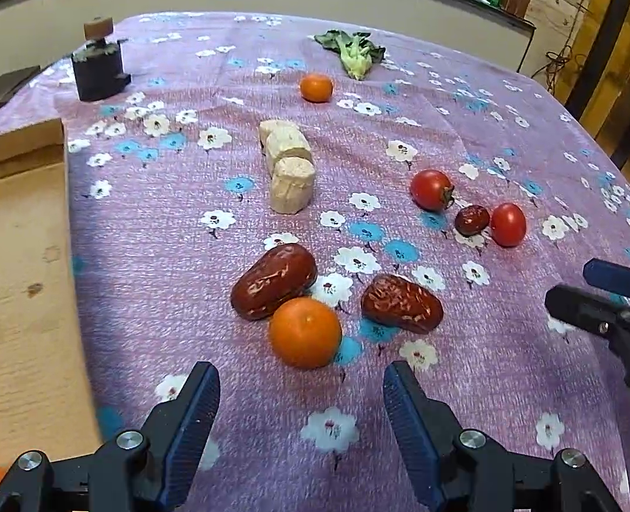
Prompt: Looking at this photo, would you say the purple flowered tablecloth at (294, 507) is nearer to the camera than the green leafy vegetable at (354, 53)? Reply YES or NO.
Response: YES.

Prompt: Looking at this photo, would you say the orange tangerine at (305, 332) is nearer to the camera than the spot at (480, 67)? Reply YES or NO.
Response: YES.

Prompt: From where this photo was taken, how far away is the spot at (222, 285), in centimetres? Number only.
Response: 19.3

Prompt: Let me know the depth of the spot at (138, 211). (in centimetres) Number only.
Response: 22.0

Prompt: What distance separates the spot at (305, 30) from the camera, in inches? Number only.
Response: 21.3

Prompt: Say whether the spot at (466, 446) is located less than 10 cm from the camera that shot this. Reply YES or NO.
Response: YES.

